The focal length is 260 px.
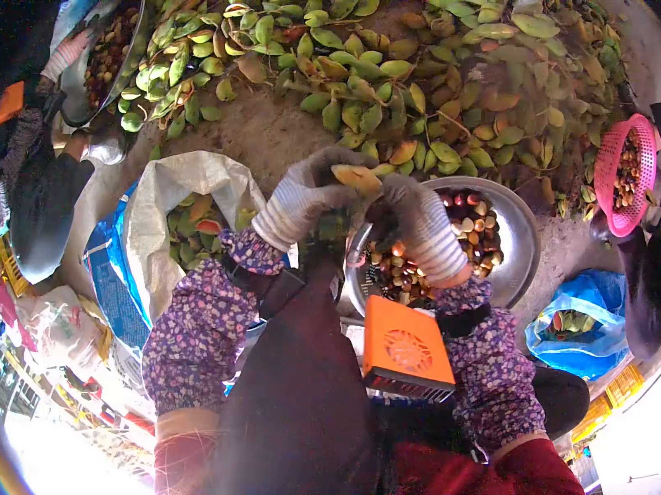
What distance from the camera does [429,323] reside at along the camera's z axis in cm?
25.6

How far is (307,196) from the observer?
254mm

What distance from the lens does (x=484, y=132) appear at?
346 mm

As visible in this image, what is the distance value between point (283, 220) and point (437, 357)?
0.676 ft

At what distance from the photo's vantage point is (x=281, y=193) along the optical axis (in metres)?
0.26

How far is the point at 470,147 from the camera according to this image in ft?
1.21

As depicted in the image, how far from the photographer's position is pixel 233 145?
1.385ft

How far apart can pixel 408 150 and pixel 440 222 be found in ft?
0.65

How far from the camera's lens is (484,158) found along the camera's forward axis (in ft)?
1.22

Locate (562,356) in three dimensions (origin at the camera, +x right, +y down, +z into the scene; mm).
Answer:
(684, 321, 460)

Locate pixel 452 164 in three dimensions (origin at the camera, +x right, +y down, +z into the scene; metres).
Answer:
(0.203, -0.144, 0.379)

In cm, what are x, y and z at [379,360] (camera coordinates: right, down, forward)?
(3.9, 9.2, 19.0)

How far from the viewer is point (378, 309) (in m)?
0.25

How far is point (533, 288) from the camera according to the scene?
1.719 ft
